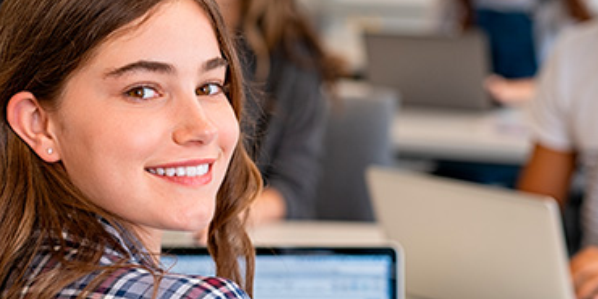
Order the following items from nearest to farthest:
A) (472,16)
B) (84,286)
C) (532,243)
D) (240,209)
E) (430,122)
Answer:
1. (84,286)
2. (240,209)
3. (532,243)
4. (430,122)
5. (472,16)

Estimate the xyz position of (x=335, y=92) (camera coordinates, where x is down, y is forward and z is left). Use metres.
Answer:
(-0.13, 2.77, -0.09)

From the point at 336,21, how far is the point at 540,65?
66.5 inches

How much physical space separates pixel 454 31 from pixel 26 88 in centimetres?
356

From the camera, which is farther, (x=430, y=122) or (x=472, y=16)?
(x=472, y=16)

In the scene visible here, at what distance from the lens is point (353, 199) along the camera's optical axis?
9.23ft

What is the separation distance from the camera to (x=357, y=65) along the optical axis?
14.8ft

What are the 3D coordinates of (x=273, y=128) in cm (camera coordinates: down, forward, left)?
(-5, 253, 5)

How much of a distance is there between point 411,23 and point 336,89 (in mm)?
2797

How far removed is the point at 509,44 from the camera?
4.13m

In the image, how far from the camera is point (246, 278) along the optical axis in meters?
1.30

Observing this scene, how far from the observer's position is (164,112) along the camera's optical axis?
3.49ft

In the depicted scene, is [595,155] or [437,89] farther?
[437,89]

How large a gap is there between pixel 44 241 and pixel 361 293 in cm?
53

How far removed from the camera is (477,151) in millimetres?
3187

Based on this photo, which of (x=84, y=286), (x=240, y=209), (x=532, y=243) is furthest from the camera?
(x=532, y=243)

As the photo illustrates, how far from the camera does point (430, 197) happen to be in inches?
69.5

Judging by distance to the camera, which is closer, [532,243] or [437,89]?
[532,243]

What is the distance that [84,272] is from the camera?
3.28ft

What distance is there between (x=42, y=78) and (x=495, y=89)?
8.96 ft

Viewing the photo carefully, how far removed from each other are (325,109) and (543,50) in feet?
6.10

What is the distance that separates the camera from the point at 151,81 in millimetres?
1065

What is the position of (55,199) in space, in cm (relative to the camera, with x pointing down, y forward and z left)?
(5, 109, 23)
